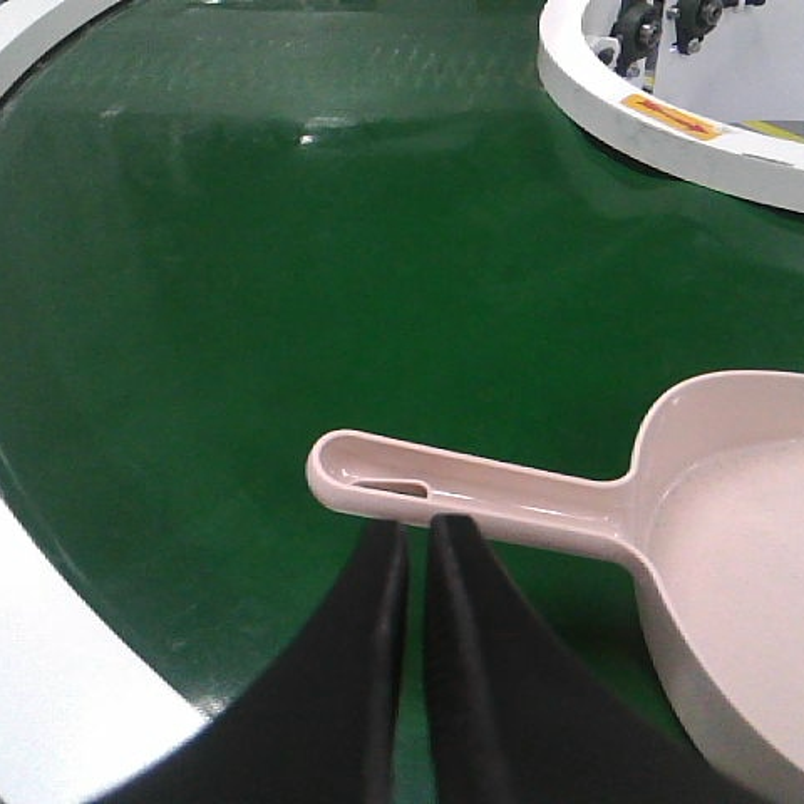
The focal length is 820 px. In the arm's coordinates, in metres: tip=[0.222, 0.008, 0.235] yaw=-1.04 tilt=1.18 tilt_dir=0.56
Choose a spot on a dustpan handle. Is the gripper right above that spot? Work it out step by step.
Dustpan handle: at (360, 473)
Where the gripper would land: (420, 570)
Error right in the image ≈ -0.026 m
Error up in the image ≈ 0.123 m
Image right, in the arm's axes = (cos(yaw), sin(yaw)) = (cos(-1.04), sin(-1.04)) = (0.506, -0.862)
Image up, in the arm's axes = (-sin(yaw), cos(yaw)) = (0.862, 0.506)
Move = error right · image right + error up · image up = -0.026 · (0.506, -0.862) + 0.123 · (0.862, 0.506) = (0.093, 0.085) m
Target = tip + move = (0.222, 0.008) + (0.093, 0.085) = (0.315, 0.093) m
Length of the move = √(0.093² + 0.085²) = 0.126 m
Lined up (within 0.02 m)? 0.126 ≥ 0.02, so no
